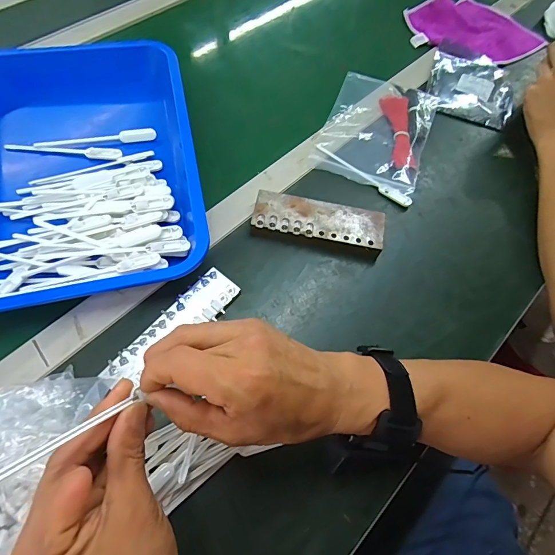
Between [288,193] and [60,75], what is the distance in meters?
0.372

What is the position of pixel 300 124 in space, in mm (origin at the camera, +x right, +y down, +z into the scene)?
(32, -215, 527)

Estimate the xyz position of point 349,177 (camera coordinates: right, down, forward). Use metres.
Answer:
(0.091, -0.127, 0.475)

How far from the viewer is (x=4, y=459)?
0.247 m

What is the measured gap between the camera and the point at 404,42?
1.996ft

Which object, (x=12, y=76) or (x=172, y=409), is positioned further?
(x=12, y=76)

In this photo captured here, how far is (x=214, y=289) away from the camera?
1.286ft

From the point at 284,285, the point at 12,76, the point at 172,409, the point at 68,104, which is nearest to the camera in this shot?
the point at 172,409

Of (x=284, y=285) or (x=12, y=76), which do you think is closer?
(x=284, y=285)

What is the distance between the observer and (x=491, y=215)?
0.466 m

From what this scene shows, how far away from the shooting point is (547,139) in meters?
0.462

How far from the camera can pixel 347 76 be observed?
0.559 metres

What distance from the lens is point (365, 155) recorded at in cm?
49.7

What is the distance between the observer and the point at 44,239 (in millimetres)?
390

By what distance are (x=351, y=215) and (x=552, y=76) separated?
0.978 ft

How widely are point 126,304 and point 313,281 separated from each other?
20.0 cm

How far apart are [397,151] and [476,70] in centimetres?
21.7

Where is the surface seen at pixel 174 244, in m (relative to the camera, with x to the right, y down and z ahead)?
(-0.109, -0.035, 0.394)

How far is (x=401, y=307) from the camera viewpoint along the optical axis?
40.9cm

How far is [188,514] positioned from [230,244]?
26.6cm

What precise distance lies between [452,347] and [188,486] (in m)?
0.286

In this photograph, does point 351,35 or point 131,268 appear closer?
point 131,268

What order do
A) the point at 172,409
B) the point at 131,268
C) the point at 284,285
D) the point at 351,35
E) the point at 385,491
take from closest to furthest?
the point at 172,409
the point at 385,491
the point at 131,268
the point at 284,285
the point at 351,35
